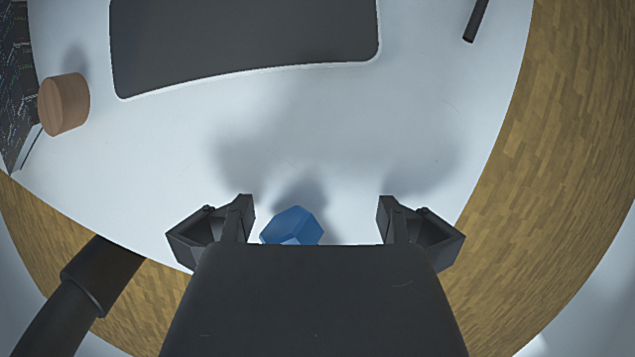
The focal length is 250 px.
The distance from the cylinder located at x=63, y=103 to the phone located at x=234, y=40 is 123 mm.
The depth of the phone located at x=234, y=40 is 100 mm.
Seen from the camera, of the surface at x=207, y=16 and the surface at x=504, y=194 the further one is the surface at x=504, y=194.
